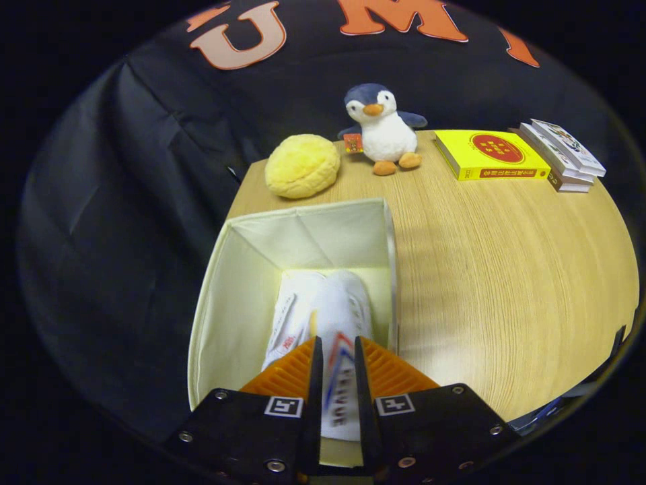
1. nearer the camera? the point at (411,315) or the point at (293,367)
the point at (293,367)
2. Which of the point at (518,279) and the point at (377,407) is the camera farther from?
the point at (518,279)
3. How far into the scene is the point at (419,191), counting from the camera? Report lengths in cm. No need to be exact.
about 39 centimeters
